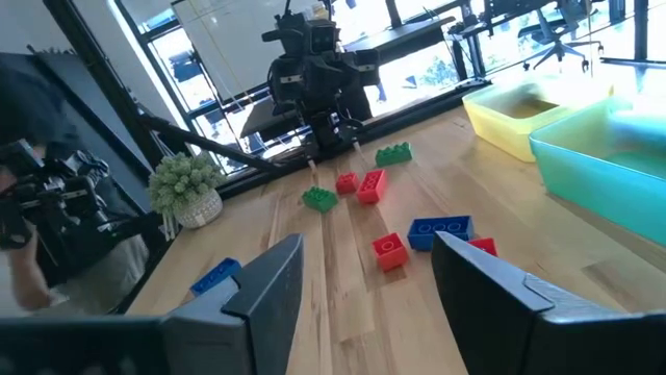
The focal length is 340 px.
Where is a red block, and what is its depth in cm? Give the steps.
Pixel: (389, 248)
Edge pixels: (377, 257), (404, 246)
Apparent size = √((404 - 377)² + (257 - 246)²) = 29 px
Real size ≈ 3.1 cm
Distance = focal length × real size / apparent size = 340 × 3.1 / 29 = 36.3 cm
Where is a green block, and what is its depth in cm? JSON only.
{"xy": [319, 199], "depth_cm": 54.5}
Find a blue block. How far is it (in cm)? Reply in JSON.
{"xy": [456, 224], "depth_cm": 35.9}
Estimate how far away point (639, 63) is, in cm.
282.6
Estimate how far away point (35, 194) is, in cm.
65.3
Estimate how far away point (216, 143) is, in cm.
74.1
